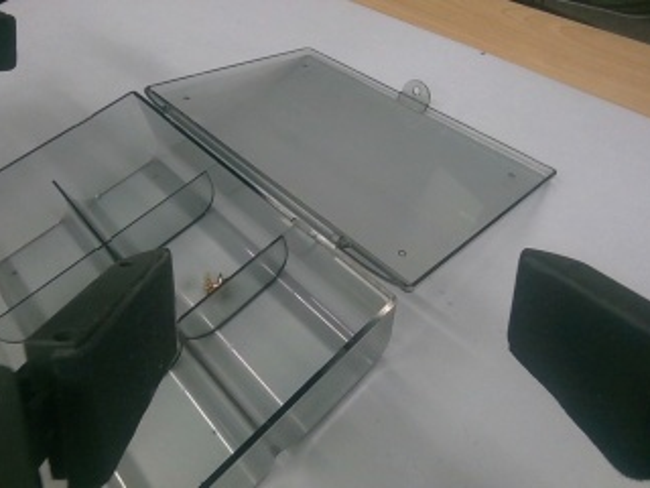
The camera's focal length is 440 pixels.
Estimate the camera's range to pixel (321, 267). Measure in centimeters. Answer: I'd estimate 20.1 centimeters.
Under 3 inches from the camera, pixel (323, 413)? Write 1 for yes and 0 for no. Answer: 0
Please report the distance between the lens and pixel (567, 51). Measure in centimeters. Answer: I'd say 32.1 centimeters.
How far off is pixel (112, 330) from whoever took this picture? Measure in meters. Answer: It's about 0.065 meters away.
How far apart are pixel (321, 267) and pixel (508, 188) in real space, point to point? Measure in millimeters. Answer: 107 millimeters
